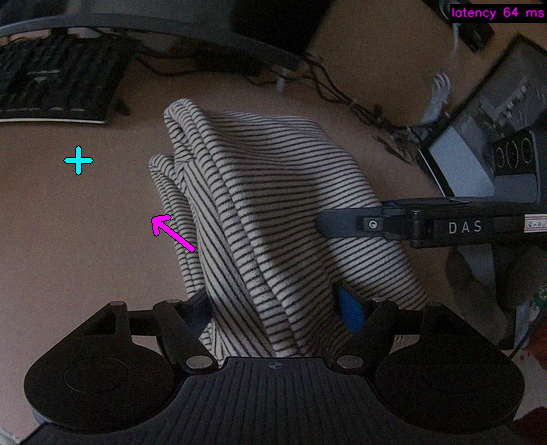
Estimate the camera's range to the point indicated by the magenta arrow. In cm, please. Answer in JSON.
{"value_cm": 18.1}
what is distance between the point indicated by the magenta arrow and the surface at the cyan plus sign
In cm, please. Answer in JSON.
{"value_cm": 9.7}
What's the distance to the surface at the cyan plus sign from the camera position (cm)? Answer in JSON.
{"value_cm": 17.4}
